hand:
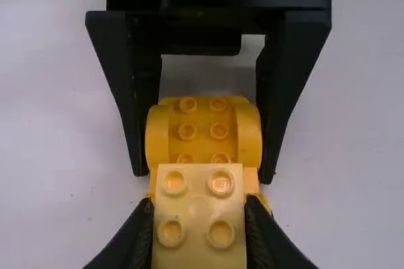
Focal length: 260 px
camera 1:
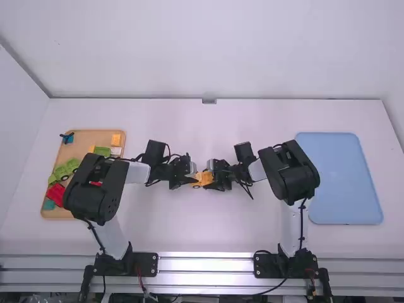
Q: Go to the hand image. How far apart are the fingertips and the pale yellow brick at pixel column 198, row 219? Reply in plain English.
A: It measures 0.009 m.
